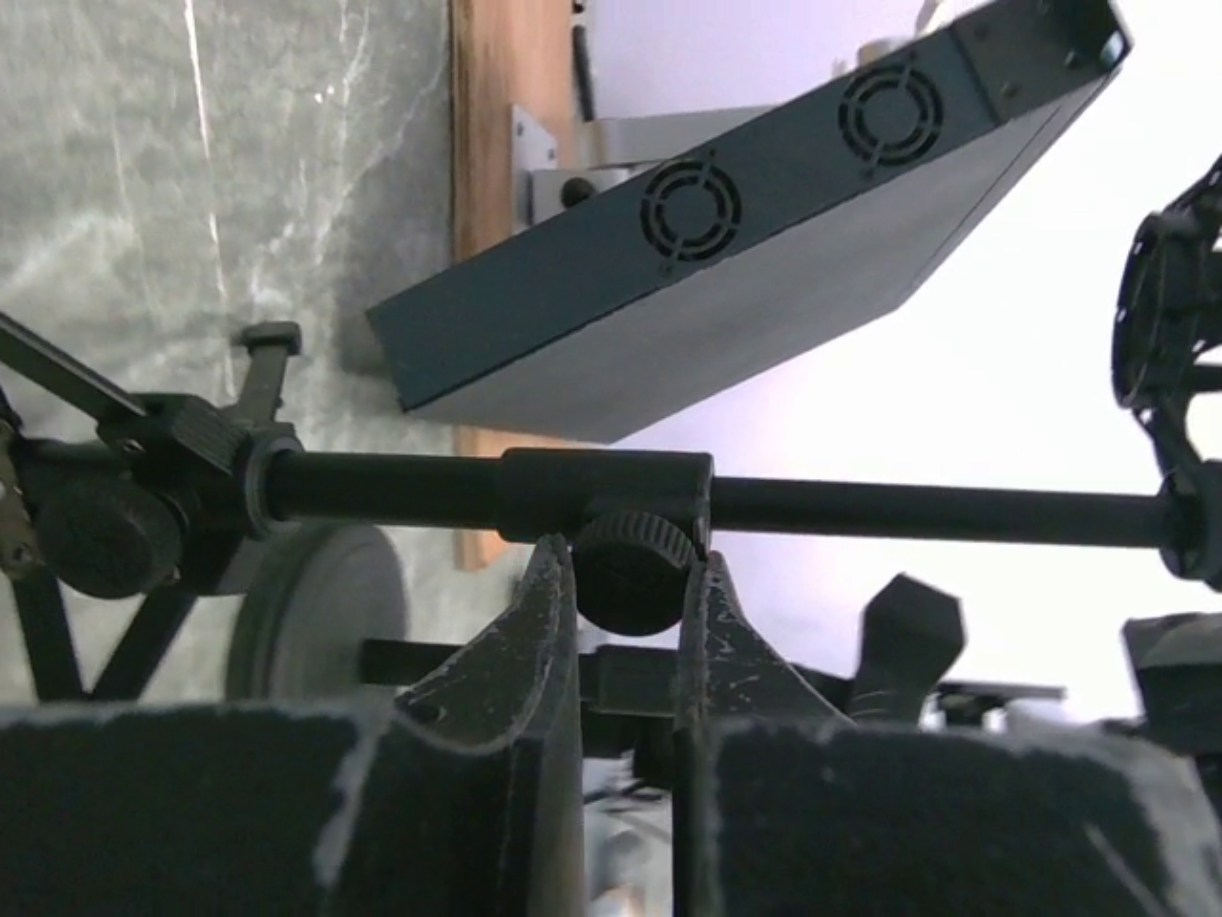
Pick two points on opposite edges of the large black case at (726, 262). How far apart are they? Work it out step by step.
Physical size ≈ 28.1 cm
Endpoints: (417, 414), (1111, 73)
Apparent size = sqrt((1111 - 417)^2 + (414 - 73)^2) = 773 px
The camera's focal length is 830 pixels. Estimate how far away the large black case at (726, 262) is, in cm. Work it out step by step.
Depth = focal length * physical size / apparent size = 830 * 28.1 / 773 = 30.2 cm
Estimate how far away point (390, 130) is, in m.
0.364
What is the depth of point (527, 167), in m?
0.521
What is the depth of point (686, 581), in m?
0.124
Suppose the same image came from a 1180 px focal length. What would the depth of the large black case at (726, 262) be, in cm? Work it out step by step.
Depth = focal length * physical size / apparent size = 1180 * 28.1 / 773 = 42.9 cm
